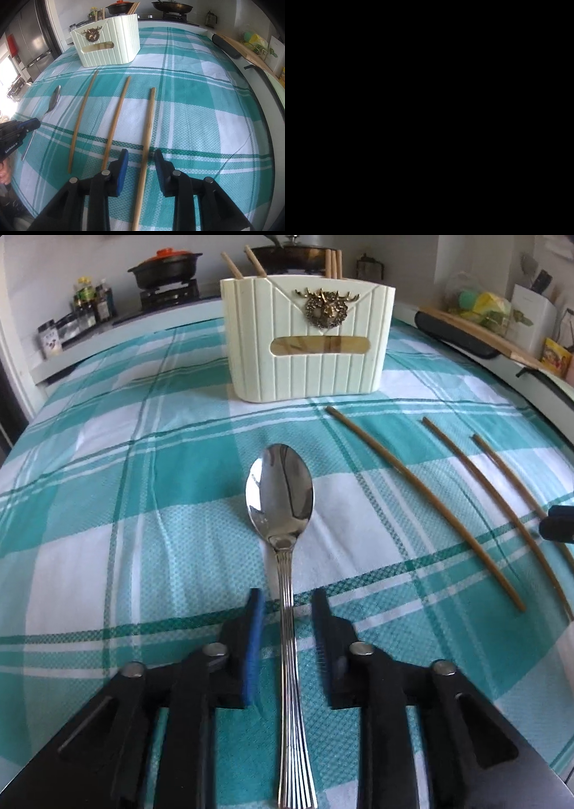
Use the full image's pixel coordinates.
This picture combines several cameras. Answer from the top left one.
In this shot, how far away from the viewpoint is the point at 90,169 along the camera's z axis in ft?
0.396

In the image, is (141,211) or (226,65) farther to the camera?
(226,65)

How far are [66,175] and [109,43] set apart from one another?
0.875ft

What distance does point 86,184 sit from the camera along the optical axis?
2.65 inches

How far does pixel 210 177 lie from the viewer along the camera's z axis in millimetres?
66

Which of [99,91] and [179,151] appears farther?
[99,91]

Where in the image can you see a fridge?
(30,41)

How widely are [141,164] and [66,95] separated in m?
0.218

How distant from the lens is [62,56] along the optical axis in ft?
1.322

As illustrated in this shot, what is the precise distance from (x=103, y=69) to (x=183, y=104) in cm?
20.5

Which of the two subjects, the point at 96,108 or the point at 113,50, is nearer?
the point at 96,108

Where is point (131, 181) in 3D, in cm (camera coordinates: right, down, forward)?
(-1.0, 6.7, 11.2)

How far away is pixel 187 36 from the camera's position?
1.230 feet

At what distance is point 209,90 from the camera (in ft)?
0.572

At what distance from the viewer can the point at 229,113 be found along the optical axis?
0.476 feet

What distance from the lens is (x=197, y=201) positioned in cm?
9.0

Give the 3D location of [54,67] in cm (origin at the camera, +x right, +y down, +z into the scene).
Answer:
(-38.0, -24.5, 32.5)

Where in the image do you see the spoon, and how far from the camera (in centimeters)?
(53,99), 19.5 centimeters
